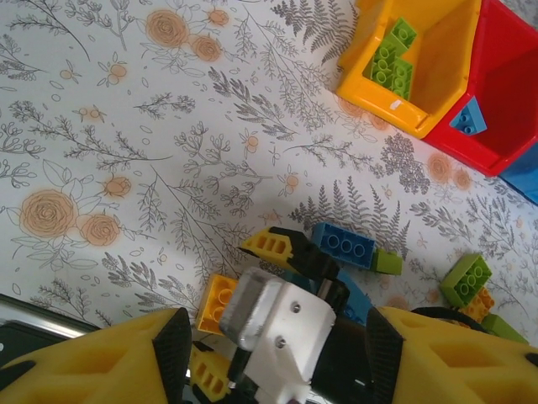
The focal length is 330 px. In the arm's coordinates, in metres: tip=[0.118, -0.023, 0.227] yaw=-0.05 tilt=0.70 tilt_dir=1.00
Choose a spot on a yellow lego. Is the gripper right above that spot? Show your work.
Yellow lego: at (221, 286)
Going straight down, the gripper lands at: (184, 273)
Error right in the image ≈ 0.030 m
Error up in the image ≈ -0.011 m
Image right, in the arm's axes = (cos(yaw), sin(yaw)) = (cos(-0.05), sin(-0.05)) = (0.999, -0.050)
Image up, in the arm's axes = (-sin(yaw), cos(yaw)) = (0.050, 0.999)
Move = error right * image right + error up * image up = 0.030 * (0.999, -0.050) + (-0.011) * (0.050, 0.999) = (0.029, -0.012) m
New position = tip + move = (0.118, -0.023) + (0.029, -0.012) = (0.147, -0.035) m
Distance to move = sqrt(0.029^2 + (-0.012)^2) = 0.031 m
Lined up (within 0.02 m)? 0.031 >= 0.02, so no
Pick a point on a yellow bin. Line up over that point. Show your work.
Yellow bin: at (440, 54)
Going straight down, the gripper lands at: (184, 273)
Error right in the image ≈ 0.289 m
Error up in the image ≈ 0.250 m
Image right, in the arm's axes = (cos(yaw), sin(yaw)) = (cos(-0.05), sin(-0.05)) = (0.999, -0.050)
Image up, in the arm's axes = (-sin(yaw), cos(yaw)) = (0.050, 0.999)
Move = error right * image right + error up * image up = 0.289 * (0.999, -0.050) + 0.250 * (0.050, 0.999) = (0.301, 0.235) m
New position = tip + move = (0.118, -0.023) + (0.301, 0.235) = (0.419, 0.212) m
Distance to move = sqrt(0.301^2 + 0.235^2) = 0.382 m
Lined up to begin with (within 0.02 m)? 0.382 >= 0.02, so no
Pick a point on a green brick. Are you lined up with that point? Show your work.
Green brick: at (387, 263)
Going straight down, the gripper lands at: (184, 273)
Error right in the image ≈ 0.200 m
Error up in the image ≈ 0.005 m
Image right, in the arm's axes = (cos(yaw), sin(yaw)) = (cos(-0.05), sin(-0.05)) = (0.999, -0.050)
Image up, in the arm's axes = (-sin(yaw), cos(yaw)) = (0.050, 0.999)
Move = error right * image right + error up * image up = 0.200 * (0.999, -0.050) + 0.005 * (0.050, 0.999) = (0.200, -0.005) m
New position = tip + move = (0.118, -0.023) + (0.200, -0.005) = (0.318, -0.028) m
Distance to move = sqrt(0.200^2 + (-0.005)^2) = 0.200 m
Lined up (within 0.02 m)? 0.200 >= 0.02, so no
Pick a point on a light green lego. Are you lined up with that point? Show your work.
Light green lego: at (469, 273)
Going straight down, the gripper lands at: (184, 273)
Error right in the image ≈ 0.333 m
Error up in the image ≈ -0.013 m
Image right, in the arm's axes = (cos(yaw), sin(yaw)) = (cos(-0.05), sin(-0.05)) = (0.999, -0.050)
Image up, in the arm's axes = (-sin(yaw), cos(yaw)) = (0.050, 0.999)
Move = error right * image right + error up * image up = 0.333 * (0.999, -0.050) + (-0.013) * (0.050, 0.999) = (0.332, -0.030) m
New position = tip + move = (0.118, -0.023) + (0.332, -0.030) = (0.450, -0.053) m
Distance to move = sqrt(0.332^2 + (-0.030)^2) = 0.333 m
Lined up (within 0.02 m)? 0.333 >= 0.02, so no
